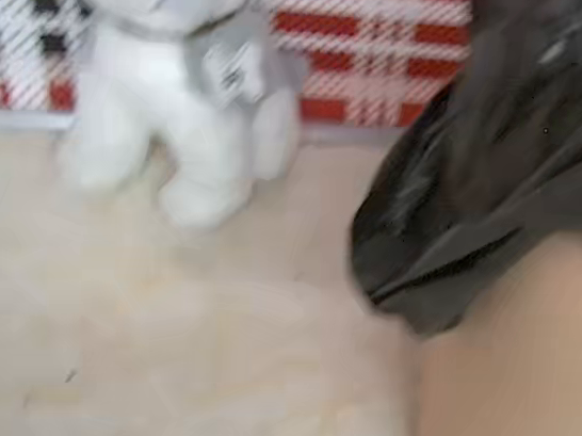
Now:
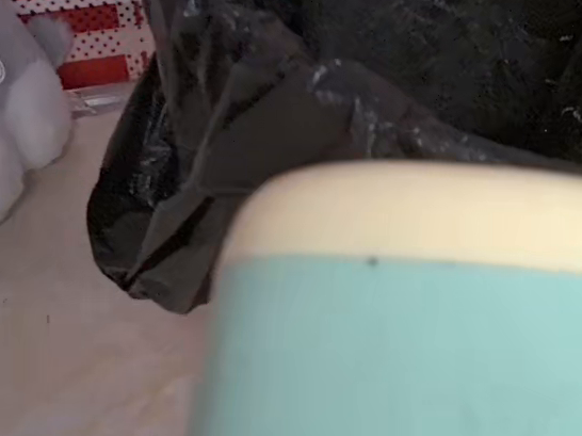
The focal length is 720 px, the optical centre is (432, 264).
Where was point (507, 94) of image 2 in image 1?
out of view
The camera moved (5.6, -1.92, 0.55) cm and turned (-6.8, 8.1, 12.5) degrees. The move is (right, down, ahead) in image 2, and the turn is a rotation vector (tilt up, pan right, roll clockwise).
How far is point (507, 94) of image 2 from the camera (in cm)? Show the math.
Match in image 1: out of view, so can't triangulate
Estimated depth ≈ 39.9 cm
